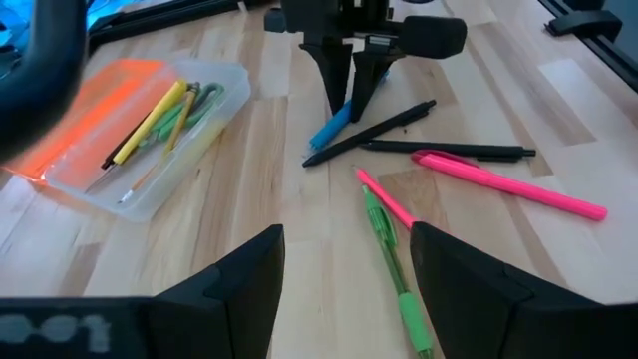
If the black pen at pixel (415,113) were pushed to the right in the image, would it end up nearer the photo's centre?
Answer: no
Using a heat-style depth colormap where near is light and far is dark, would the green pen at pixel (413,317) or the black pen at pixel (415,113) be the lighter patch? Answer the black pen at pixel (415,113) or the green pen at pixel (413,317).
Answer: the green pen
